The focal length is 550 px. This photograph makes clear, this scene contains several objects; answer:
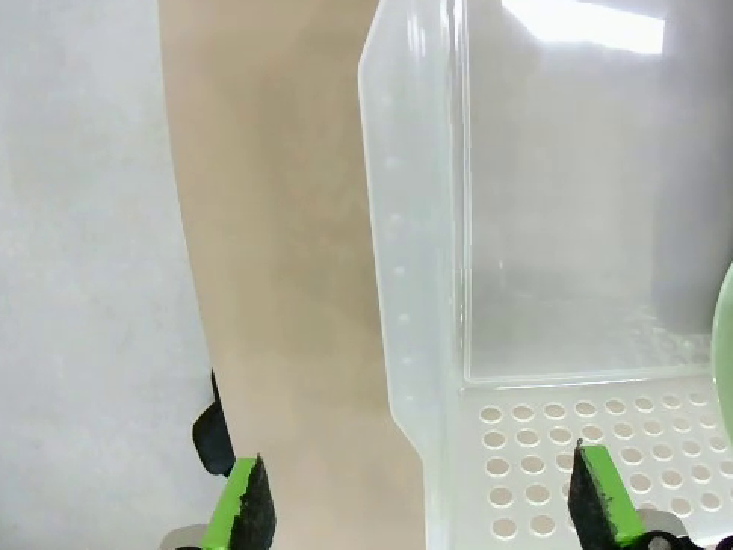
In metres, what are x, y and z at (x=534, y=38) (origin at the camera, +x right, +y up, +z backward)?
(0.047, 0.068, -0.142)

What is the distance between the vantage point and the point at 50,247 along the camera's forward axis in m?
1.269

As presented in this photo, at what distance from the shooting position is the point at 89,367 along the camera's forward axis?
146.0cm

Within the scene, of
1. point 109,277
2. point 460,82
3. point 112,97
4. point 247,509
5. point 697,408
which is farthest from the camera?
point 109,277

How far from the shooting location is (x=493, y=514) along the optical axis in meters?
0.162

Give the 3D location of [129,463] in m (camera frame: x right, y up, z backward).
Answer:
(-0.812, -0.622, -1.660)

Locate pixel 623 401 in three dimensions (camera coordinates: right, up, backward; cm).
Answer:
(10.0, -4.9, -19.4)

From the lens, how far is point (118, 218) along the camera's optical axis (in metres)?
1.216

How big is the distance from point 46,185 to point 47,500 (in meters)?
1.433

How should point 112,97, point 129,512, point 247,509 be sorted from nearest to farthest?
point 247,509, point 112,97, point 129,512

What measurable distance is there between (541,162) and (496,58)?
0.036 metres

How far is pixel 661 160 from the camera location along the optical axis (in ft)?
0.510

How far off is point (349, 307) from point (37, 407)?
1.821 meters

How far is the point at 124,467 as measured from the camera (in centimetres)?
167.8

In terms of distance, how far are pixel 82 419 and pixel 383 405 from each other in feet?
5.572

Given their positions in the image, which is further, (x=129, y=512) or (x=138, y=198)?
(x=129, y=512)

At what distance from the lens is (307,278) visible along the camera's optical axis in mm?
189

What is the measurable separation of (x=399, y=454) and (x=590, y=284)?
11.0 cm

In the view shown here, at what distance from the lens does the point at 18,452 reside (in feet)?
5.626

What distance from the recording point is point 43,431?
1632 mm

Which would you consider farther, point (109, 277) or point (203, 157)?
point (109, 277)

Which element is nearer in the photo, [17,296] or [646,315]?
[646,315]

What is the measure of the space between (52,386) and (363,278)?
5.573 feet
